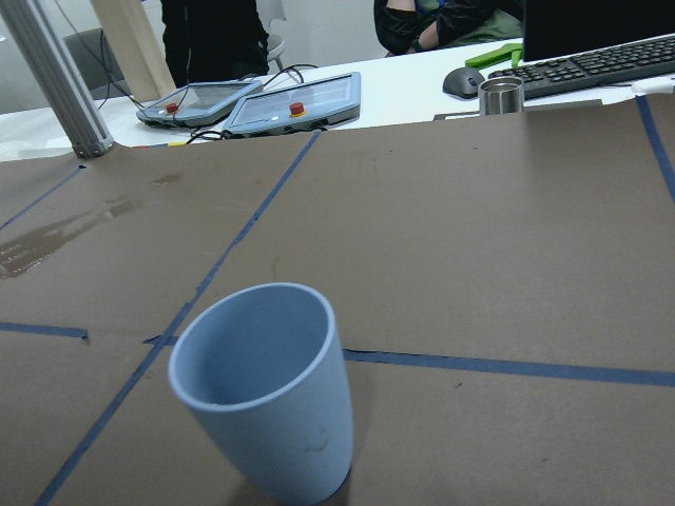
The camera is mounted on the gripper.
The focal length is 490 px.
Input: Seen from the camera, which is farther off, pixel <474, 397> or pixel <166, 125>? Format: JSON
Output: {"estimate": "pixel <166, 125>"}
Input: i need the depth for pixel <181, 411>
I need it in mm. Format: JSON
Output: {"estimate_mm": 339}
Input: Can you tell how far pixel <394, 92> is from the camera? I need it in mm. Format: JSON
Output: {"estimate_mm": 1063}
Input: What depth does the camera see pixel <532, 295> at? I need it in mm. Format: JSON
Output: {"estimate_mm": 355}
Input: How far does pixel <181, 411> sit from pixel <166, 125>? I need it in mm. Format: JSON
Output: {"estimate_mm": 1030}
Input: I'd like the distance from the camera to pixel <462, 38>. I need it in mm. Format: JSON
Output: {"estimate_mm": 1531}
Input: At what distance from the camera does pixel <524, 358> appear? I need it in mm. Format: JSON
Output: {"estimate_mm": 313}
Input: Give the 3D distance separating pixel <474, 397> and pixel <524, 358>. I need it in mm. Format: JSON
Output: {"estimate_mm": 44}
